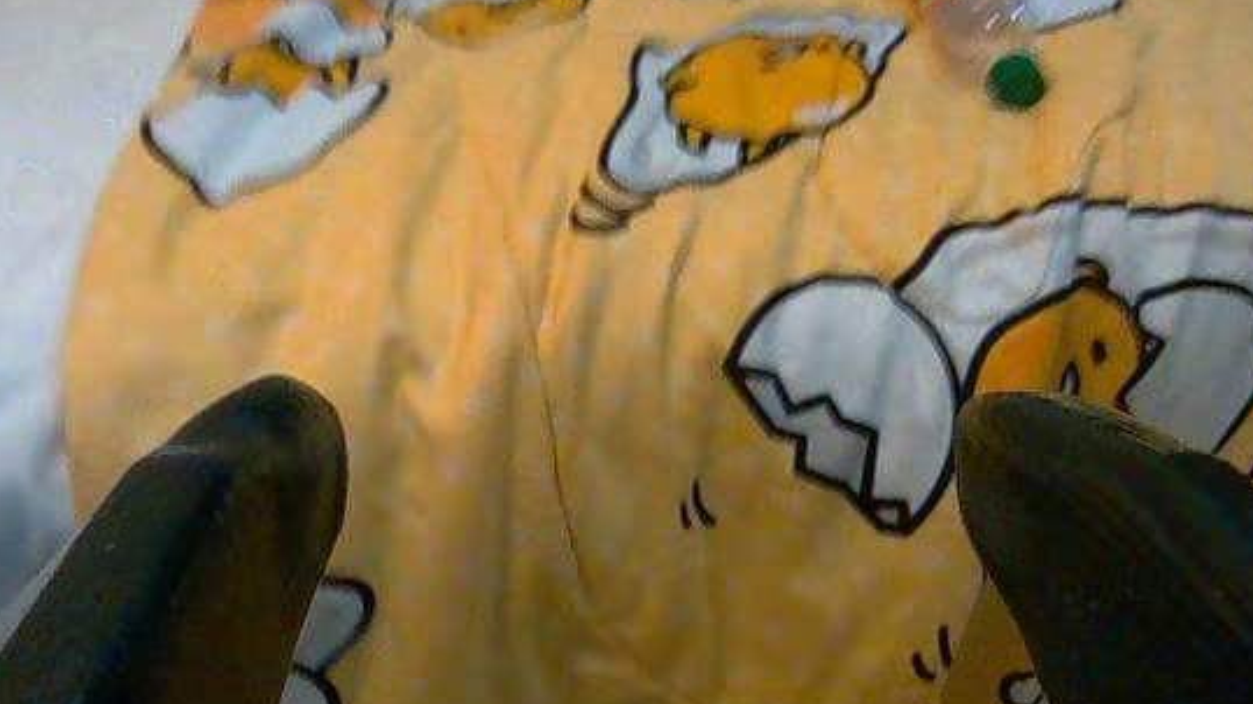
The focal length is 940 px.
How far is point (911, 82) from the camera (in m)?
0.531
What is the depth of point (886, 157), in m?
0.467
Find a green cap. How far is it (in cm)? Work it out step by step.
Pixel: (1014, 82)
Edges: (995, 61), (1035, 101)
Size in the image = sqrt((1035 - 995)**2 + (101 - 61)**2) = 57 px
Physical size ~ 3.2 cm
Distance = focal length * physical size / size in the image = 940 * 3.2 / 57 = 52.8 cm
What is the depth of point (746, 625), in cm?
41.5
